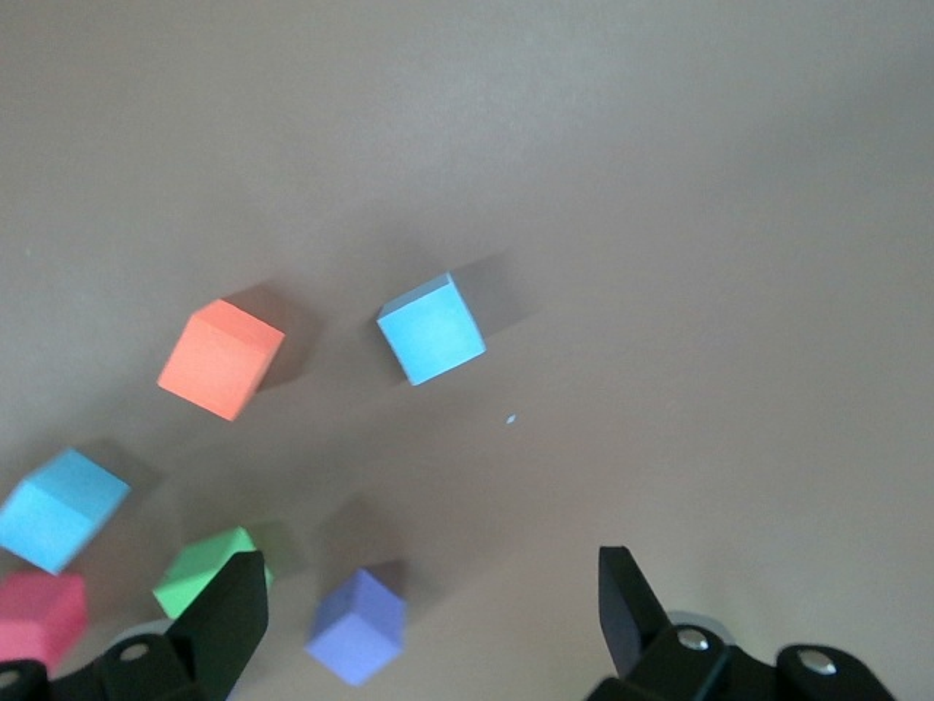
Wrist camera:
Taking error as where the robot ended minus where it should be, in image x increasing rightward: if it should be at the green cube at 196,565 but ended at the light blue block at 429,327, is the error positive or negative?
positive
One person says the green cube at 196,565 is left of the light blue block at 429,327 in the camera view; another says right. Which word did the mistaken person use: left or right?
right
